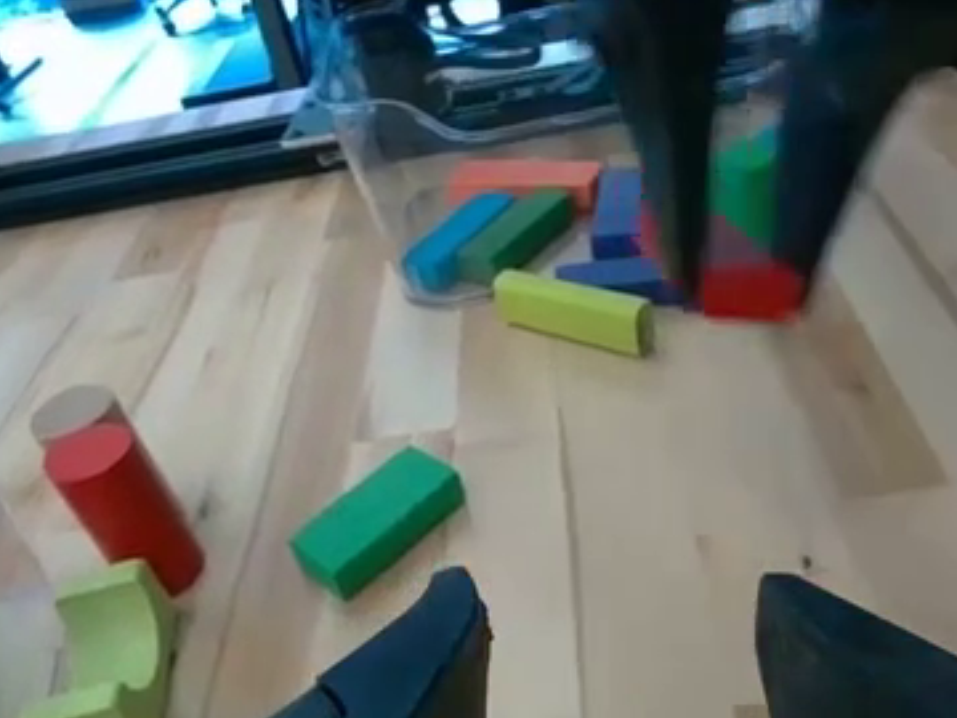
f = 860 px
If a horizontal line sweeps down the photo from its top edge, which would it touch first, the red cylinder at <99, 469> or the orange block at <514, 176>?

the orange block

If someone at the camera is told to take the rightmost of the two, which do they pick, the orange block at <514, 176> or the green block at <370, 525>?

the orange block

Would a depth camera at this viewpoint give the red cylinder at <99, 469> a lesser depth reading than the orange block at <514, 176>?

yes

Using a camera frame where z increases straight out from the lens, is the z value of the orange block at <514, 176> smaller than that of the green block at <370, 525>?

no

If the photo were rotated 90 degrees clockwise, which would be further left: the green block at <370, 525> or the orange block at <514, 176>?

the green block

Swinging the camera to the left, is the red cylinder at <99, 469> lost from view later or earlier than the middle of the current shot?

later

